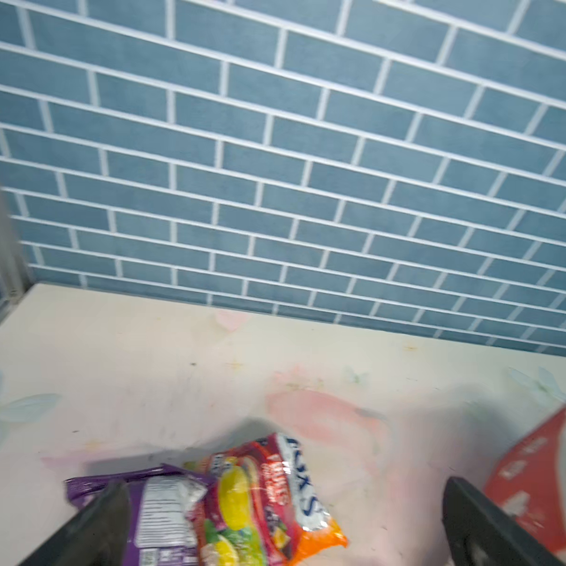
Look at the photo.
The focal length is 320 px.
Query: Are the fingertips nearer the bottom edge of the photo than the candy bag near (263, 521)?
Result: no
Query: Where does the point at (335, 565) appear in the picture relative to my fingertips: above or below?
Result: below
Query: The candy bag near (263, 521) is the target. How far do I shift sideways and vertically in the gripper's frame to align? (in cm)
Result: left: 1.7 / down: 21.7
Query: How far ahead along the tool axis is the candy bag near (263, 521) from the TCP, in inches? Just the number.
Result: 4.9
